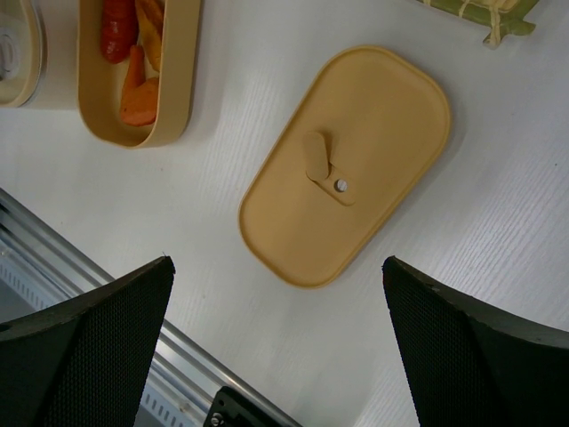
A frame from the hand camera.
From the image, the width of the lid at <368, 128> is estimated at 10 cm.
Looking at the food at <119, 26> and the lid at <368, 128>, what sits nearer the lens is the lid.
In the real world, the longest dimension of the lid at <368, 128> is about 19 cm.
